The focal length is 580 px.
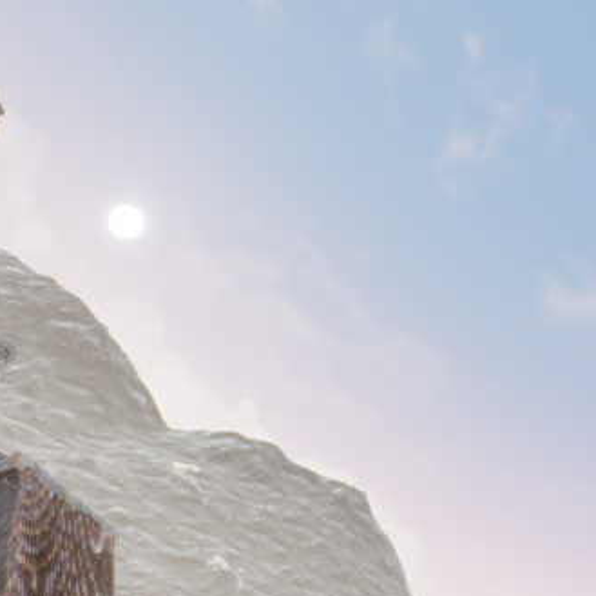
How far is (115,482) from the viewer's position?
7994 cm

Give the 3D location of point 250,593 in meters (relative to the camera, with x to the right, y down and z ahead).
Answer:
(-5.07, 35.23, 68.94)

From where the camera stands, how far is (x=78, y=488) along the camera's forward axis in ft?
233

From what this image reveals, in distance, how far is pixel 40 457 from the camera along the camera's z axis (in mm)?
76125

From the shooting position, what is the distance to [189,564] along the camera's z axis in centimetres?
6824

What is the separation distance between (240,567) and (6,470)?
69.2 meters

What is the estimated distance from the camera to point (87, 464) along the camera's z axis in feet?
263

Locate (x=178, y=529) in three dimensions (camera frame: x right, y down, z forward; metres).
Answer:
(-14.84, 30.27, 76.77)

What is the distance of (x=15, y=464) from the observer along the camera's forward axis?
43.2 ft

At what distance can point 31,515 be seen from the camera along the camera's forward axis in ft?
44.7

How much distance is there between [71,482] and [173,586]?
19188 millimetres

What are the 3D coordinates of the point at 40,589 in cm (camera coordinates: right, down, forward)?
(-559, 653, 1352)

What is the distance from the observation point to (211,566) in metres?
69.7

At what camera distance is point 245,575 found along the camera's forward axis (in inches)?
2878
